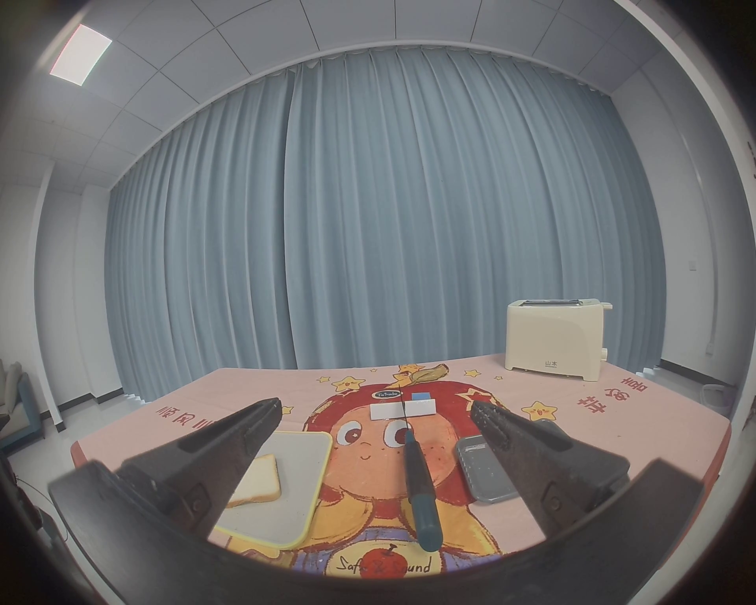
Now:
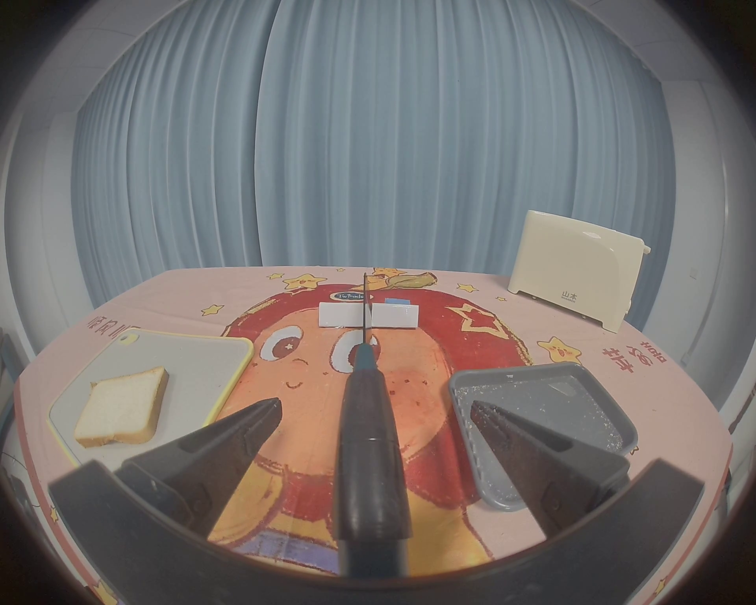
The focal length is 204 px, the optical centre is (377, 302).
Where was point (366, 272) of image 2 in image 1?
[394, 371]
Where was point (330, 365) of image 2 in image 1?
[384, 444]
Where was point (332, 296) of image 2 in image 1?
[373, 395]
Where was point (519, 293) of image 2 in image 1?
[513, 369]
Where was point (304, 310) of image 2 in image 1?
[357, 409]
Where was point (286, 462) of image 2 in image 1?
[372, 495]
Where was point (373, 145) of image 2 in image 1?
[382, 252]
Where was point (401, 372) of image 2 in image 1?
[428, 443]
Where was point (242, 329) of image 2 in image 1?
[317, 425]
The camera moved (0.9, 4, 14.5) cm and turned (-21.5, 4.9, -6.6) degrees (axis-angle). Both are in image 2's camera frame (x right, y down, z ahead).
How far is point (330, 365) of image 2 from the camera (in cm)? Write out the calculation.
Match in image 1: (384, 444)
Lens distortion: too large to triangulate
Depth: about 17.7 cm
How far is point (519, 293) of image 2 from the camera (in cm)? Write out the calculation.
Match in image 1: (513, 369)
Lens distortion: too large to triangulate
Depth: about 34.4 cm
